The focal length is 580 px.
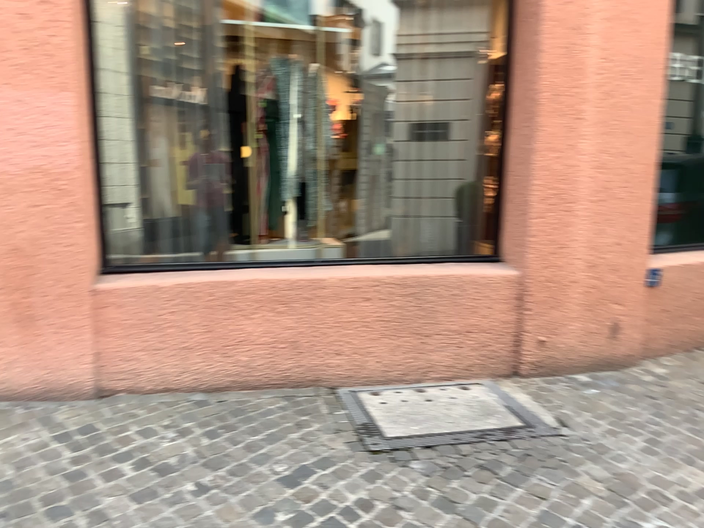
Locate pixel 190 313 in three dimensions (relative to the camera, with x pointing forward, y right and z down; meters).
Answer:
(3.06, -0.82, 0.26)

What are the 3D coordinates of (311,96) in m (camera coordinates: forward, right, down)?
(3.70, -0.22, -1.06)

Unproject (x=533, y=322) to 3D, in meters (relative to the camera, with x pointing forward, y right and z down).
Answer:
(3.48, 1.12, 0.34)

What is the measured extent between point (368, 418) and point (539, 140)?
5.92 ft

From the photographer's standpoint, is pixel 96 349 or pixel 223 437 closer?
pixel 223 437

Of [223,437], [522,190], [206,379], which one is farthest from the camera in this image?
[522,190]

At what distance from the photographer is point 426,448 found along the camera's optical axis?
8.57 ft

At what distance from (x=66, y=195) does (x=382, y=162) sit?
1.80m

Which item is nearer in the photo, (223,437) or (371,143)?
(223,437)

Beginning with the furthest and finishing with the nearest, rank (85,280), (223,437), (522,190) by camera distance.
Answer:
(522,190) → (85,280) → (223,437)

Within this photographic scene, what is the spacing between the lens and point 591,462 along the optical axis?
2574mm

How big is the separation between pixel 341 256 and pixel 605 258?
162 cm

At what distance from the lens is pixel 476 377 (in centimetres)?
347

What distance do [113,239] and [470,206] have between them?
221 centimetres

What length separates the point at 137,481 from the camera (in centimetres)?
227

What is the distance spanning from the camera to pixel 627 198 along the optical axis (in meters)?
3.49

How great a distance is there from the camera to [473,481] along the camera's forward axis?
2369mm

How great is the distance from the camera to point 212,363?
3125 mm

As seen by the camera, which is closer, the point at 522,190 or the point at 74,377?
the point at 74,377

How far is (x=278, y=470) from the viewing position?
2.38 m

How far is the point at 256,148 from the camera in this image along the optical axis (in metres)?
3.65

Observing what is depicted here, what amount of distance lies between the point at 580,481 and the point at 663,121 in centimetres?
225

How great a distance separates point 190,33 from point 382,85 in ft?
3.77
